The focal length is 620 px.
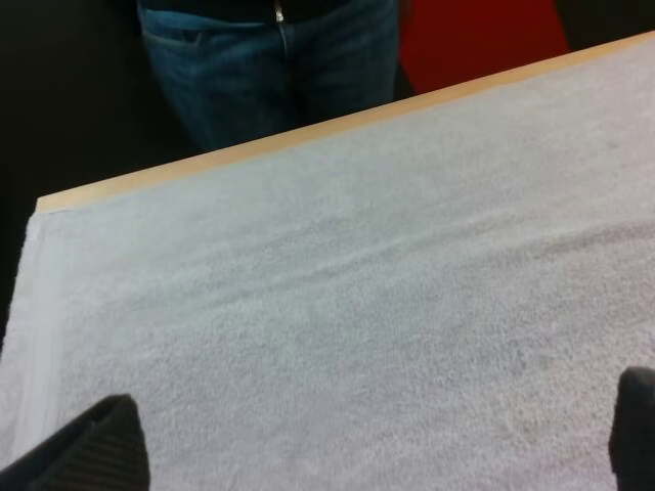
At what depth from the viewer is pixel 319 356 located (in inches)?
19.59

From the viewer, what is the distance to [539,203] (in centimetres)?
60.7

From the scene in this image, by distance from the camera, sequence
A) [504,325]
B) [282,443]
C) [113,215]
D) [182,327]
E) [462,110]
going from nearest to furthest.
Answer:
[282,443]
[504,325]
[182,327]
[113,215]
[462,110]

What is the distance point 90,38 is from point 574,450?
0.907m

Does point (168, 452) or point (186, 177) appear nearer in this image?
point (168, 452)

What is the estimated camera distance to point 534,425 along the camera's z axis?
0.421m

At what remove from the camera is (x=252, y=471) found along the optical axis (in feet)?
1.417

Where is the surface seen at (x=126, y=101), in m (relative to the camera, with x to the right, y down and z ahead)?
(-0.343, -0.249, 1.008)

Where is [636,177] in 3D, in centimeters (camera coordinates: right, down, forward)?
(29.0, -7.8, 61.5)

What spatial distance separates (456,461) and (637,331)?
0.173 meters

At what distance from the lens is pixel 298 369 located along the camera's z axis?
0.491 meters

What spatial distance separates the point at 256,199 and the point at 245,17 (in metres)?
0.222

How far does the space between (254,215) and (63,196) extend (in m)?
0.230

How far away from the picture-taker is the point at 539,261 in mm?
541

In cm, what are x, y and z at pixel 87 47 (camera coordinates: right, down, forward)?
(-39.1, -32.4, 97.3)

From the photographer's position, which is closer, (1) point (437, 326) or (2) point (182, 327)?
(1) point (437, 326)

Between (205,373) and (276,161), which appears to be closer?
(205,373)

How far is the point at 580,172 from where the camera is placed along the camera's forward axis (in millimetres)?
637

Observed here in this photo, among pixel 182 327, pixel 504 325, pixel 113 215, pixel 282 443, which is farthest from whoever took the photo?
pixel 113 215

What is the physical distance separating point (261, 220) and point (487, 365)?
28.6 cm

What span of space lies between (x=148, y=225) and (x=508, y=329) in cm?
38.5

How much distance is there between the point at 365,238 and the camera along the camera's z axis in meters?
0.594

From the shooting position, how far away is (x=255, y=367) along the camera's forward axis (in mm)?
499
